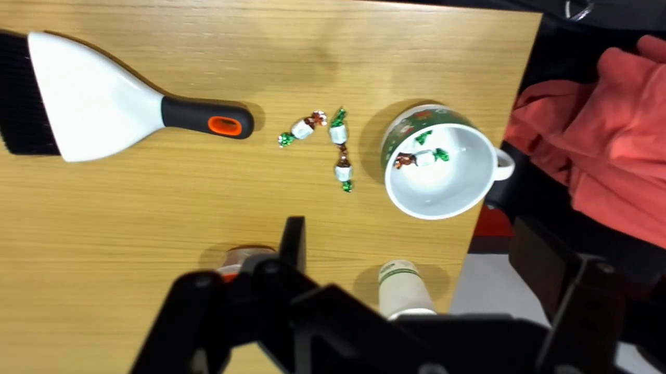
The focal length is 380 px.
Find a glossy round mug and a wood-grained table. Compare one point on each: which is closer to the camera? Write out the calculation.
Glossy round mug: pixel (442, 189), depth ≈ 47.5 cm
Wood-grained table: pixel (129, 217), depth ≈ 52.5 cm
Depths: 47.5 < 52.5
Answer: glossy round mug
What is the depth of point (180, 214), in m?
0.52
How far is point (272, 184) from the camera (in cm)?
50.4
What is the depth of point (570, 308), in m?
0.09
